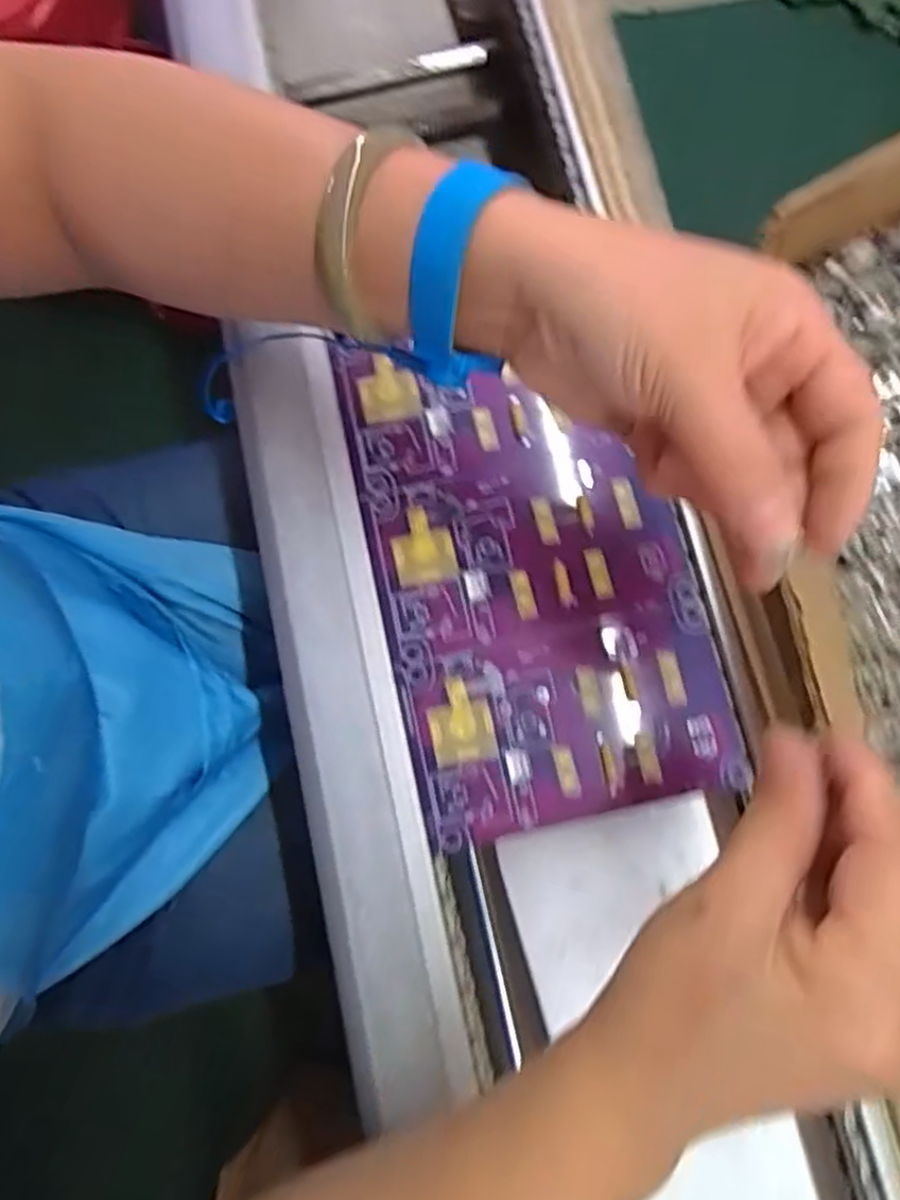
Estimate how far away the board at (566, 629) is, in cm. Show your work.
Edges: (343, 345), (447, 854)
Actual span ~ 24.4 cm
Span in pixels = sqrt((447 - 343)**2 + (854 - 345)**2) = 520 px
Focal length ~ 760 px
Distance from the camera = focal length * actual span / span in pixels = 760 * 24.4 / 520 = 35.7 cm
